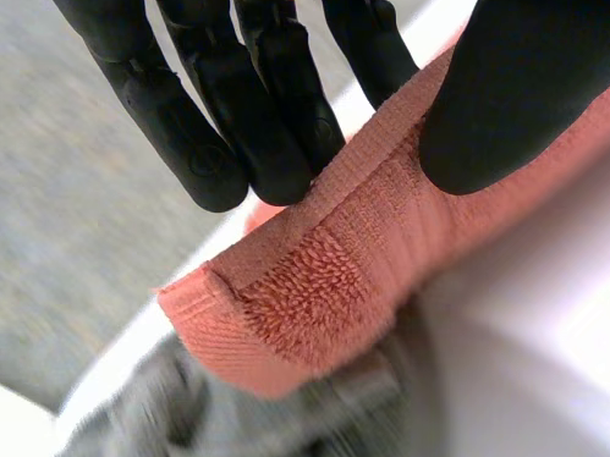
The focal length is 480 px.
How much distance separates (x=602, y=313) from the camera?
175mm

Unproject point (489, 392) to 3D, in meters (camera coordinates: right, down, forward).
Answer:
(0.073, 0.065, 0.189)

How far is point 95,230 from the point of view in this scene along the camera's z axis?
1.858 ft

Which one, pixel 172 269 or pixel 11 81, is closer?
pixel 11 81

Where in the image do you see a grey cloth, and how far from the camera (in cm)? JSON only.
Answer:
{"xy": [246, 440], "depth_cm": 18.0}

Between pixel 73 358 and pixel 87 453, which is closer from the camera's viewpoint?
pixel 87 453

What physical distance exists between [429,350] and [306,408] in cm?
7.3

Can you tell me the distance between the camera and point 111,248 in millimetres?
577

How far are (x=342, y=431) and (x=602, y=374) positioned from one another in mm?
94

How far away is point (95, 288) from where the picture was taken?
580 mm

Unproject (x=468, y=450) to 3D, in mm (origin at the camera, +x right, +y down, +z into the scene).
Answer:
(62, 83, 179)

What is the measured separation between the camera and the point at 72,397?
0.575 meters

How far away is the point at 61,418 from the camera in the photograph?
0.558 meters

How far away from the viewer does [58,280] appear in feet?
1.850

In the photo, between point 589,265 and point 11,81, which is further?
point 11,81

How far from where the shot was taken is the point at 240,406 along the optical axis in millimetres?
198

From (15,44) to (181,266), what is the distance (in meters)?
0.297

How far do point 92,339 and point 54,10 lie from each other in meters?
0.370
